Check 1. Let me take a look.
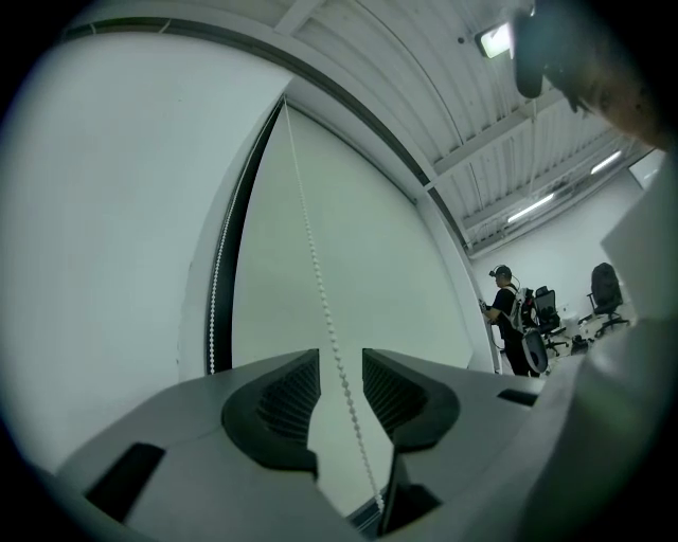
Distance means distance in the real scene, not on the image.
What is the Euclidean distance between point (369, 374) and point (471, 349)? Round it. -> 140 centimetres
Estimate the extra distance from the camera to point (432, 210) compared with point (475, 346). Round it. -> 41 centimetres
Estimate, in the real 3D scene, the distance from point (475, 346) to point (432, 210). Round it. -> 123 centimetres
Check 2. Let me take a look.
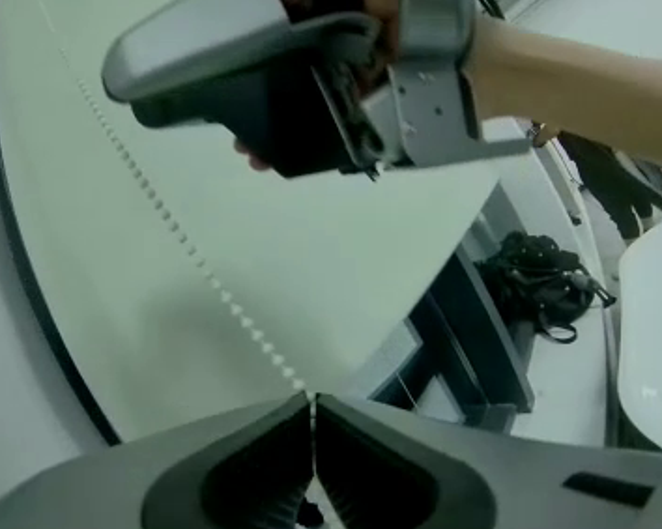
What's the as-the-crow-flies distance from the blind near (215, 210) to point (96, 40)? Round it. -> 33 centimetres
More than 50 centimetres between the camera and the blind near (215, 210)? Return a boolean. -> false
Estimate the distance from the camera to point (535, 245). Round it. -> 103 centimetres
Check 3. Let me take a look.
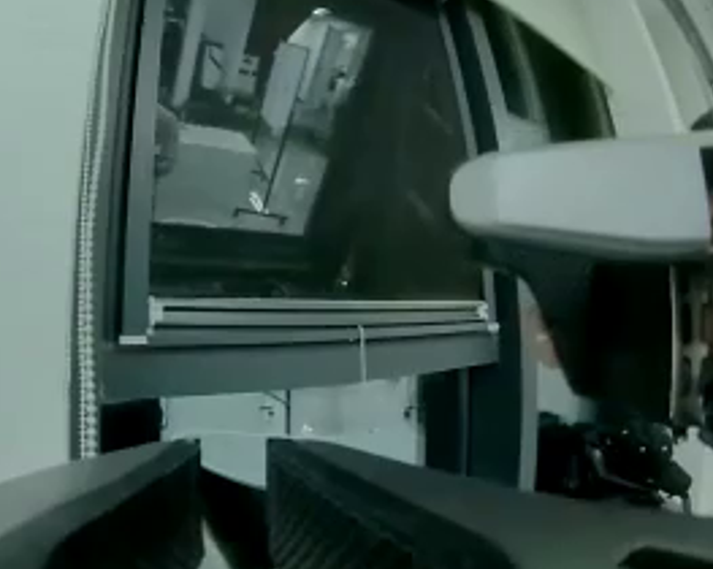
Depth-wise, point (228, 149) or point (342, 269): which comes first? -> point (228, 149)
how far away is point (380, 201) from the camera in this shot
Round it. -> 67 centimetres
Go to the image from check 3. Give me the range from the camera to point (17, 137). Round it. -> 14 centimetres
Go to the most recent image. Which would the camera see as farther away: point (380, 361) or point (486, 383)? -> point (486, 383)
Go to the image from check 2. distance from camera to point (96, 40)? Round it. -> 26 centimetres
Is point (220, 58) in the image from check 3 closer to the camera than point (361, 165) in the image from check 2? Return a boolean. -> false
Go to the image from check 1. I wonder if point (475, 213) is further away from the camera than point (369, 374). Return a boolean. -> true
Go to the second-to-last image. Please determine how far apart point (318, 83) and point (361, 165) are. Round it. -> 5 centimetres
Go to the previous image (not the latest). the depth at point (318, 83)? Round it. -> 13 centimetres
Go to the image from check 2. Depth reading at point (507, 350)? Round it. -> 71 centimetres
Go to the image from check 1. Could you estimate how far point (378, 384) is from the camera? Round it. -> 8 centimetres
